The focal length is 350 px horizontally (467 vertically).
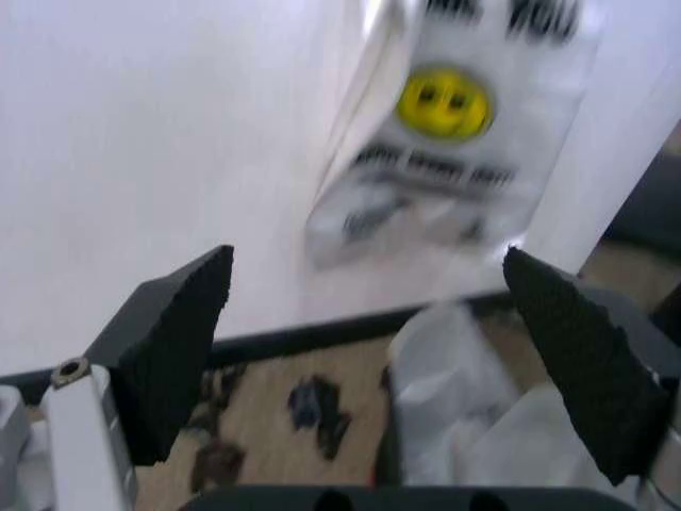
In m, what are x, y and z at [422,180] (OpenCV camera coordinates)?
(0.108, -0.072, 0.443)

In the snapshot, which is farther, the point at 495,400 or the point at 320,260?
the point at 320,260

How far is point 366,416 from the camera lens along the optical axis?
56.2 centimetres

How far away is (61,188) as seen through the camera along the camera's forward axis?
1.129ft

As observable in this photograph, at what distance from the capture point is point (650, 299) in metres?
0.844

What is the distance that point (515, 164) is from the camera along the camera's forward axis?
431 millimetres

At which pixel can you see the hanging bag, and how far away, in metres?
[447,139], 0.412 metres

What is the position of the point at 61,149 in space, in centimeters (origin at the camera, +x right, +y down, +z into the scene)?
(-26.3, -7.5, 32.5)

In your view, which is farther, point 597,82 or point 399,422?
point 597,82

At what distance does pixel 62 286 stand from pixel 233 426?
10.21 inches

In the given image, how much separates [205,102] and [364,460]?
426 millimetres

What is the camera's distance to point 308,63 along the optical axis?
0.352 metres

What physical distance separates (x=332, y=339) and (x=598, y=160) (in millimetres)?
503

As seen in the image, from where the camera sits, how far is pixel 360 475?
51.1 centimetres

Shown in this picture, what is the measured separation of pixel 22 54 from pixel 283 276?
1.038 ft

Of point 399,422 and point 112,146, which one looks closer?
point 399,422

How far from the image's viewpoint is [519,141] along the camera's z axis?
0.415 m

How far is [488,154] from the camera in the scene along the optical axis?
0.420 metres
